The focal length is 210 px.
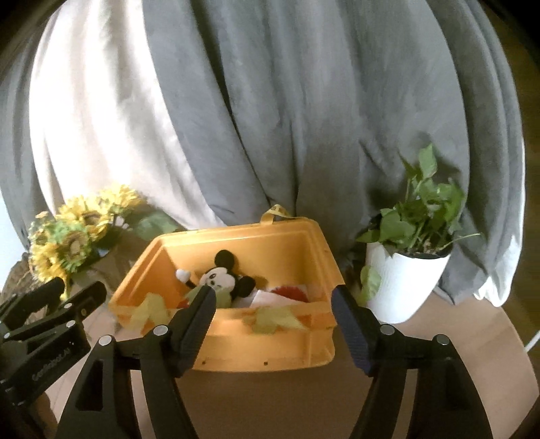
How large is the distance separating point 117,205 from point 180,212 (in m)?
0.132

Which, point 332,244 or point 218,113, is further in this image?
point 332,244

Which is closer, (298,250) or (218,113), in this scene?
(218,113)

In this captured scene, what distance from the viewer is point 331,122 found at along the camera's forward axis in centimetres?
24.8

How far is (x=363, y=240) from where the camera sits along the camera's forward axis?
0.220m

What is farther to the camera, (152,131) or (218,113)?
(152,131)

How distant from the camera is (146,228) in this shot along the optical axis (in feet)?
1.096

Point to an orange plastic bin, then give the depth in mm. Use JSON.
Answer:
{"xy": [263, 348], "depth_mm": 235}

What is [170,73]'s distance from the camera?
0.809 feet

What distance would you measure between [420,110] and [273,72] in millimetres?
237

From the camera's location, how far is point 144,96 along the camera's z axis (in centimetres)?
29.1

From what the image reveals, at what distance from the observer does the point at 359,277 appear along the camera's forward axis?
0.399 metres

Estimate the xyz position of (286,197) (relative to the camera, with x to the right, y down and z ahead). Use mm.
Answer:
(25, -64, 378)

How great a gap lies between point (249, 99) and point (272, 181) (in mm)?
149

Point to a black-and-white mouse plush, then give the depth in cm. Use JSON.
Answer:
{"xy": [221, 277], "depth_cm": 30.7}

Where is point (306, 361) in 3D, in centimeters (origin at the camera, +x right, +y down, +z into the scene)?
(4.6, 17.9, 24.6)

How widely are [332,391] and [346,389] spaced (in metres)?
0.019

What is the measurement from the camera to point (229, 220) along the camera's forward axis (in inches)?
18.24

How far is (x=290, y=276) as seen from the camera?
1.246ft

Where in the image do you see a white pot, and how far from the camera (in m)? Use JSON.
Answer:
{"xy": [408, 267], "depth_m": 0.216}
